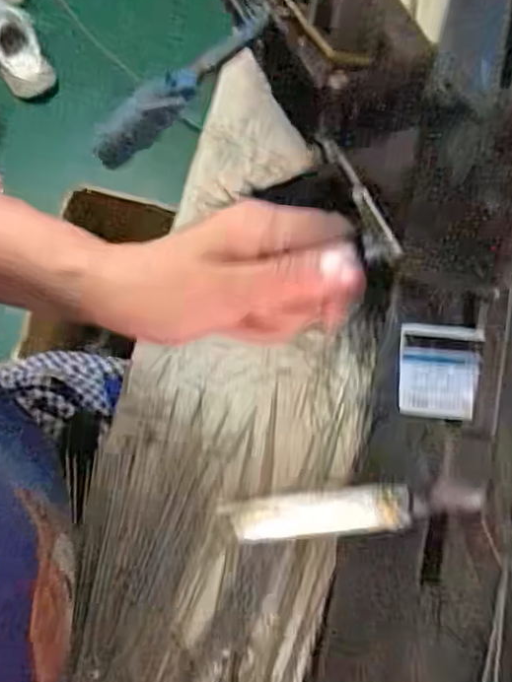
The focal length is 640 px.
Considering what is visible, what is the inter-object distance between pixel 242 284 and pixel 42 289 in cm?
10.6

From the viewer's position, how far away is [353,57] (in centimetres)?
33.4

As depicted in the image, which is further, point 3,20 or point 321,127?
point 3,20

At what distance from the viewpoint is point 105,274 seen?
0.294 meters

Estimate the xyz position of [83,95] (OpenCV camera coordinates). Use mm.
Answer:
(-367, -524, 1358)

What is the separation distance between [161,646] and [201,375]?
0.167m

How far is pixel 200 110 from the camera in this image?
39.8cm

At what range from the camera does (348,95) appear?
35.6 cm

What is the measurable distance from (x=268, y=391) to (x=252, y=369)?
19mm

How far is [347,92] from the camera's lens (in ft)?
1.161

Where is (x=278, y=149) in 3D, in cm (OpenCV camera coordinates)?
(1.8, -15.1, 50.0)

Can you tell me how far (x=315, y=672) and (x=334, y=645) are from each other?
0.019m

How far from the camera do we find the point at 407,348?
38.9cm

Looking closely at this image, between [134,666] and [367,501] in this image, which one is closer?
[367,501]

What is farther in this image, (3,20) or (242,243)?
(3,20)

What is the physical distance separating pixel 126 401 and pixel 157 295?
0.520 ft

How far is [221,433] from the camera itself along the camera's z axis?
16.74 inches

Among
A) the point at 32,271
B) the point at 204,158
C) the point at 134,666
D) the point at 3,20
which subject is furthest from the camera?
the point at 3,20

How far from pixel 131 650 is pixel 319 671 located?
0.367 ft

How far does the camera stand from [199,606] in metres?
0.395

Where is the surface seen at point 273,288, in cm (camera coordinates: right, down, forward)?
(0.8, -2.2, 27.1)

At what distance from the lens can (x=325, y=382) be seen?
0.425 m

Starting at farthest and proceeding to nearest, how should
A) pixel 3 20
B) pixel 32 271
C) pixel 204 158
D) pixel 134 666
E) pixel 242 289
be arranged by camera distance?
pixel 3 20 → pixel 204 158 → pixel 134 666 → pixel 32 271 → pixel 242 289
